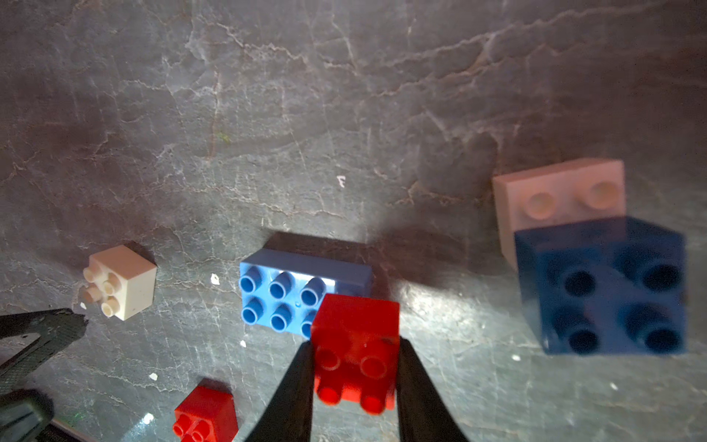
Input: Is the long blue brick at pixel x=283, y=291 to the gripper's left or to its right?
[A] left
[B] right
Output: A
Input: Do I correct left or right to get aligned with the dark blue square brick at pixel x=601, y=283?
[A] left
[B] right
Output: B
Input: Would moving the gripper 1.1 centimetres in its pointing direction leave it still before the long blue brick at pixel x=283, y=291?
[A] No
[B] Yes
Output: B
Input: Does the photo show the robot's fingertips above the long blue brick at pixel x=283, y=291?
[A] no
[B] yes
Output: A
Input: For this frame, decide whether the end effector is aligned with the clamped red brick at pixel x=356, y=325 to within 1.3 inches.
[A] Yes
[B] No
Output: A
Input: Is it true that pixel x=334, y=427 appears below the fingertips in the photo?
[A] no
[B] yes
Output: B
